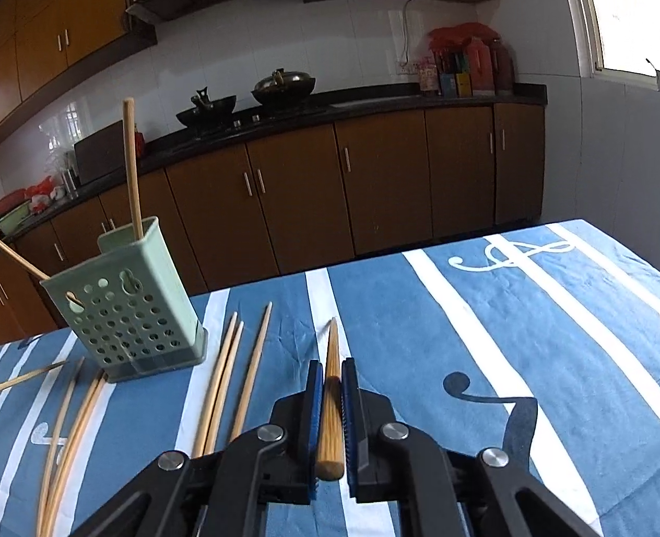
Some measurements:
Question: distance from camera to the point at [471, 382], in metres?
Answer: Depth: 0.228m.

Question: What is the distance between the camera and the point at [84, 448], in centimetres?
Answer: It's roughly 20.6cm from the lens.

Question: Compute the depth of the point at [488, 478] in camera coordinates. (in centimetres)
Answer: I'd say 5.1cm.

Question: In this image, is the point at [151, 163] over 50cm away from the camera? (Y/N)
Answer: Y

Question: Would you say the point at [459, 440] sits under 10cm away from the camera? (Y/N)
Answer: N

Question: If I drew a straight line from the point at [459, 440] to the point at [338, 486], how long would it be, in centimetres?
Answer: approx 8.8cm

